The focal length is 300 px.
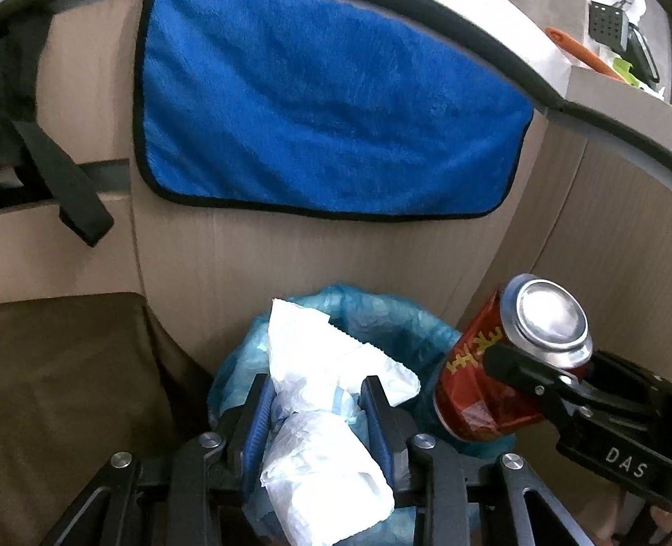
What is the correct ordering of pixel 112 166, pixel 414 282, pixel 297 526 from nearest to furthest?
pixel 297 526 → pixel 112 166 → pixel 414 282

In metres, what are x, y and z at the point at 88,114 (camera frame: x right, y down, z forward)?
(-0.163, -0.115, 0.133)

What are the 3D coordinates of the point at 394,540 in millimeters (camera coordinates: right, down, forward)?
(35, 143, 114)

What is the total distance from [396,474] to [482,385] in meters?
0.105

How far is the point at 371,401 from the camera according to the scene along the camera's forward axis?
0.097 metres

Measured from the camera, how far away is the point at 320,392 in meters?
0.112

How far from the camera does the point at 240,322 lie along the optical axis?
283 millimetres

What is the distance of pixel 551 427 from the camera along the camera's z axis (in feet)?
0.860

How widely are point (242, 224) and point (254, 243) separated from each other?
0.020 meters

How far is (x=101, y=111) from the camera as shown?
13.7 cm

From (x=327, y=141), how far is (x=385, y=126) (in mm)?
47

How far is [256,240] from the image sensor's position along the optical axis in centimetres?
24.1

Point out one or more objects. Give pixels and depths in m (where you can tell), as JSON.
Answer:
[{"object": "side table", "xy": [44, 365]}, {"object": "blue-lined bin", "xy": [394, 325], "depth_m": 0.288}]

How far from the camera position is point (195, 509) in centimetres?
4.4

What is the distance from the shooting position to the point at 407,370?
0.508 feet

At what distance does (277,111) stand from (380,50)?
0.287ft

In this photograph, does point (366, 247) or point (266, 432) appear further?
point (366, 247)

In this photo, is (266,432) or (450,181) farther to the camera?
(450,181)
